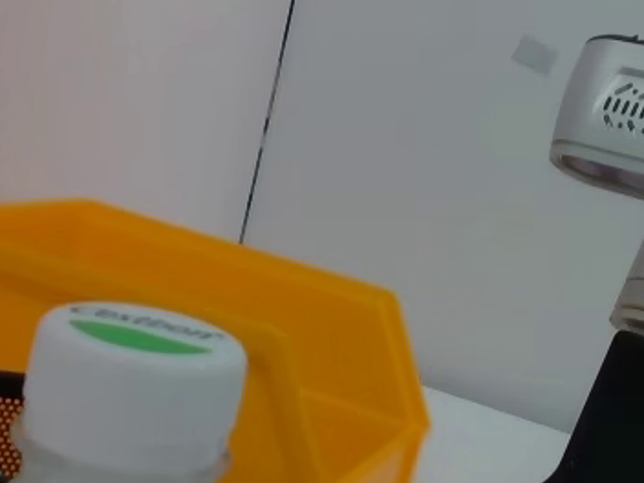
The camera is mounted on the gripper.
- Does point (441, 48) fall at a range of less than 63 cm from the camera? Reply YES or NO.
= NO
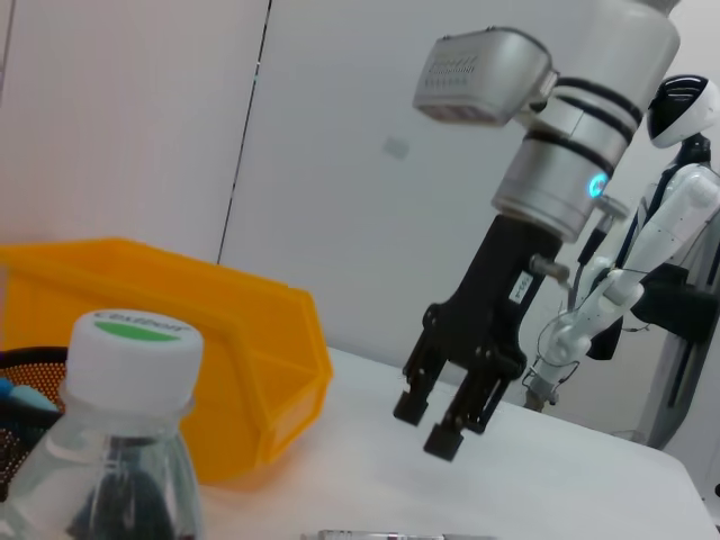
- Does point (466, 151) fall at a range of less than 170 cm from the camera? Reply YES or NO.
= YES
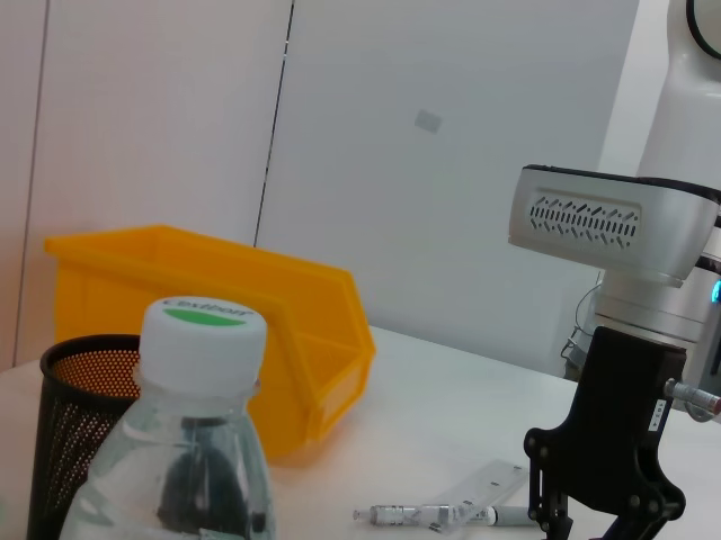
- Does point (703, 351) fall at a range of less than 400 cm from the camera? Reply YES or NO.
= YES
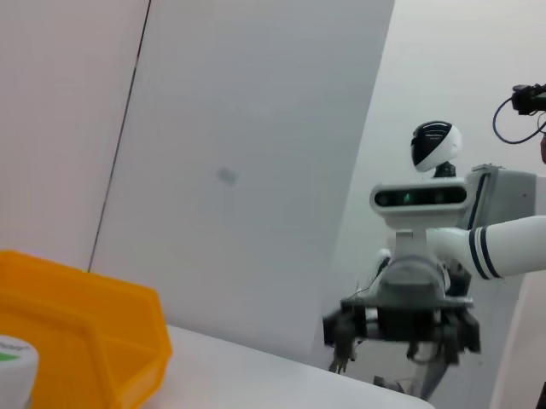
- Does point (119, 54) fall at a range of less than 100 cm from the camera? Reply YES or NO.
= YES
